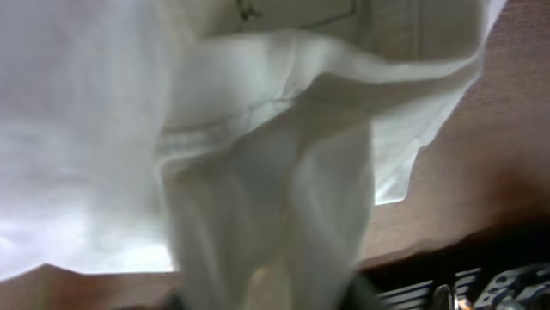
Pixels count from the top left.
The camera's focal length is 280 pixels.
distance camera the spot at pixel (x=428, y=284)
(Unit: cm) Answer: It's roughly 24.2 cm from the lens.
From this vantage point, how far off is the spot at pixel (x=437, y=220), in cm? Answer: It's 21.9 cm away.
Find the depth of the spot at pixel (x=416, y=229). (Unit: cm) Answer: I'd estimate 22.1 cm.
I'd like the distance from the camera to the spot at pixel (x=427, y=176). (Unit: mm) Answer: It's 185 mm away.
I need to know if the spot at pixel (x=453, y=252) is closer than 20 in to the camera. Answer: yes
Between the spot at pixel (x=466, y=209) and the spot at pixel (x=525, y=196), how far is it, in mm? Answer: Best guess: 54 mm.
